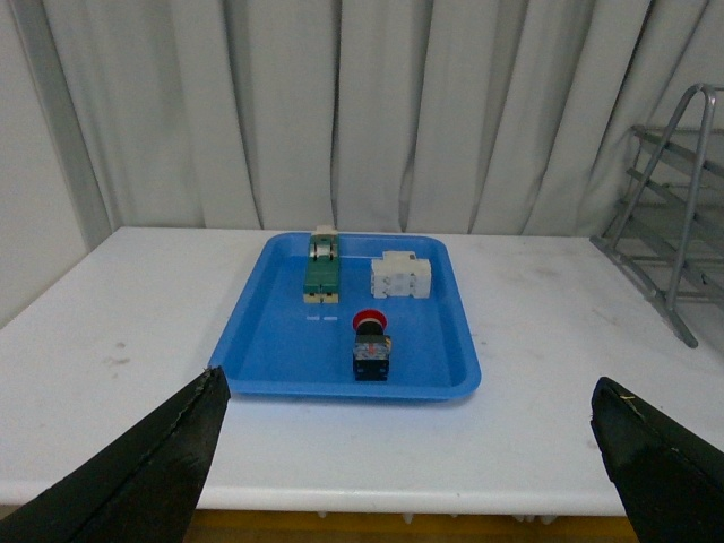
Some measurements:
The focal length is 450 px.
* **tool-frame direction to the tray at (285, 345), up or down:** down
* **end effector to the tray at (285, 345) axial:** 331mm
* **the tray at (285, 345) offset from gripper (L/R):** 95mm to the left
